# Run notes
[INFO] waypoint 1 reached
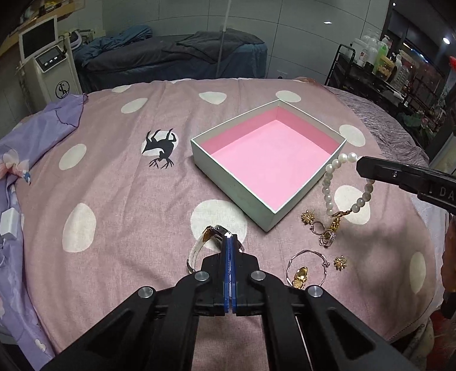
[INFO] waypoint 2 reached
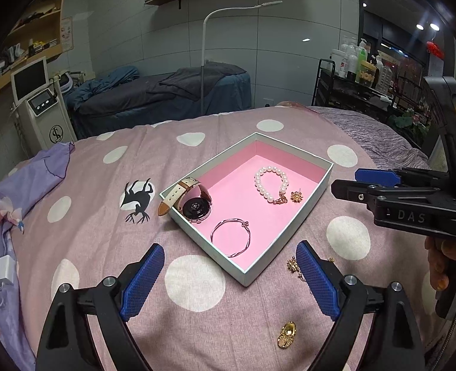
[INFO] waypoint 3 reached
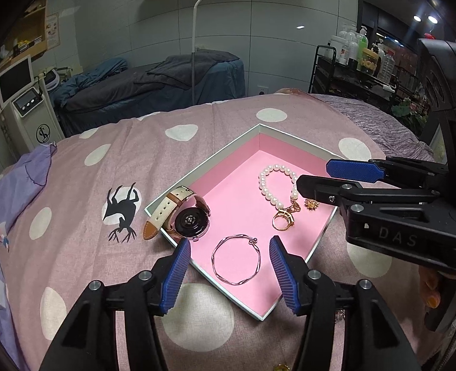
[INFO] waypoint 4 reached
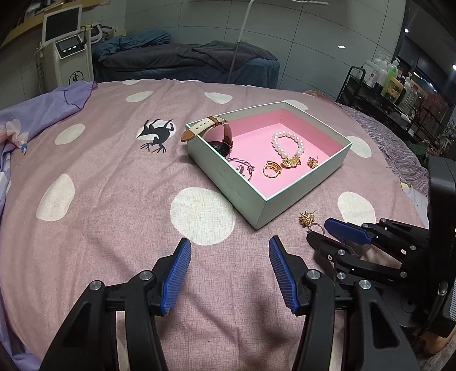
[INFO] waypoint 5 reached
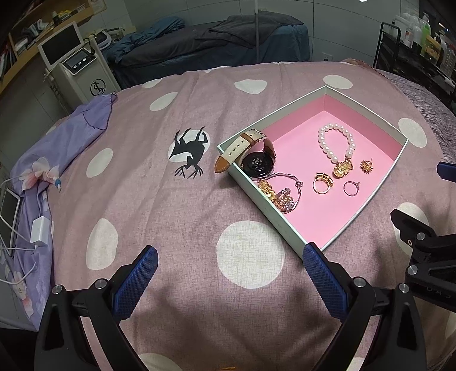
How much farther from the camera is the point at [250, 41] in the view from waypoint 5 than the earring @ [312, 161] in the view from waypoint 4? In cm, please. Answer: 36 centimetres
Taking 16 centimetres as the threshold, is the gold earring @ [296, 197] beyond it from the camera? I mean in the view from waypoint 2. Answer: yes
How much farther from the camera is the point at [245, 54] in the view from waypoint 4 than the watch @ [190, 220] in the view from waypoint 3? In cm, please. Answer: 54 centimetres
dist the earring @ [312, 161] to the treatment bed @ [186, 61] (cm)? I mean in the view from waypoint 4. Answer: 89 centimetres
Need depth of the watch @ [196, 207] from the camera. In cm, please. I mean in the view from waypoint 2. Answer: 25 centimetres
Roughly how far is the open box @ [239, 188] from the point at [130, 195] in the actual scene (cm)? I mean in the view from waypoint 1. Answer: 15 centimetres
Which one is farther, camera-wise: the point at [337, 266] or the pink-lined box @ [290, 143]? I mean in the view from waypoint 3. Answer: the pink-lined box @ [290, 143]
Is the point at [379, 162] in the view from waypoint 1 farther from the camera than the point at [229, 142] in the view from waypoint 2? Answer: no
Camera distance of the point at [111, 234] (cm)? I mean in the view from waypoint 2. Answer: 22 centimetres
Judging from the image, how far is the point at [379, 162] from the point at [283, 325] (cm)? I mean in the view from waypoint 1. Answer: 15 centimetres
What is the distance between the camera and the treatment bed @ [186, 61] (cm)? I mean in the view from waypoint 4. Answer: 79 centimetres
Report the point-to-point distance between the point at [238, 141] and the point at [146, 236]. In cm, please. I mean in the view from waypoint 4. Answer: 19 centimetres
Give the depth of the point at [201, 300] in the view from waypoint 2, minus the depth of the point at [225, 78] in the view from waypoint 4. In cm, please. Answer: -65 centimetres
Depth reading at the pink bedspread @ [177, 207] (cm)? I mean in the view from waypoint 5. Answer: 21 centimetres
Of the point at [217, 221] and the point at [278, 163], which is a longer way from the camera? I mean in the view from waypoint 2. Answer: the point at [278, 163]
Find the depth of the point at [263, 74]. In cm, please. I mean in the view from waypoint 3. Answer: 116 centimetres
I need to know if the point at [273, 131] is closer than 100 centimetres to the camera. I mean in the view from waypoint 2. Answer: yes
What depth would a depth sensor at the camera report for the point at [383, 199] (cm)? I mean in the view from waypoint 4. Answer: 21 centimetres
